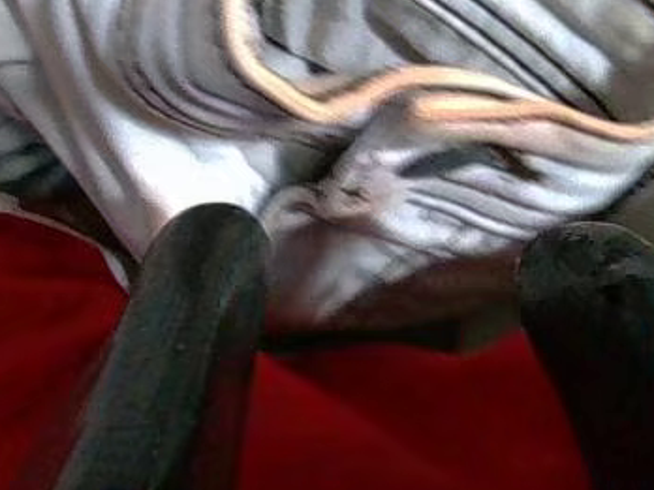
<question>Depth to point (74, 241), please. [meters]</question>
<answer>0.202 m</answer>
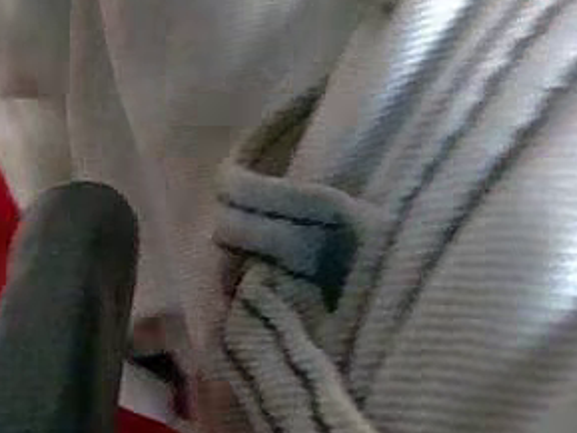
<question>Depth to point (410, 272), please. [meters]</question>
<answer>0.068 m</answer>
